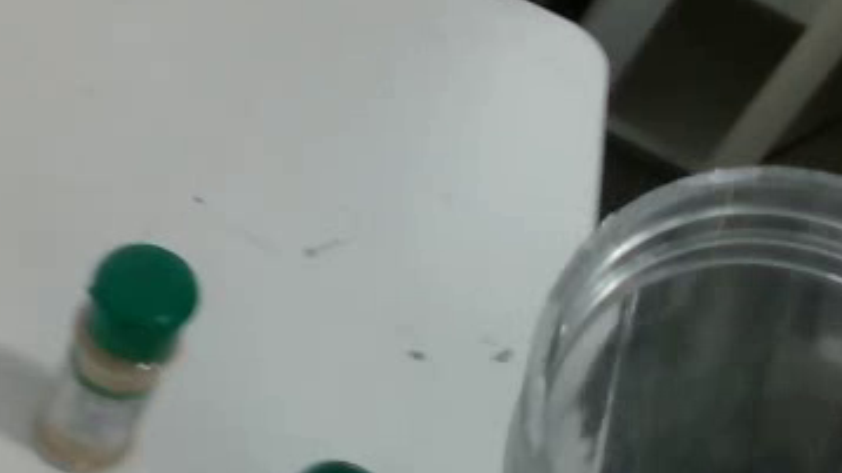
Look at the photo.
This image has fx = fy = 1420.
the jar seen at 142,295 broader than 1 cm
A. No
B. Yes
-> B. Yes
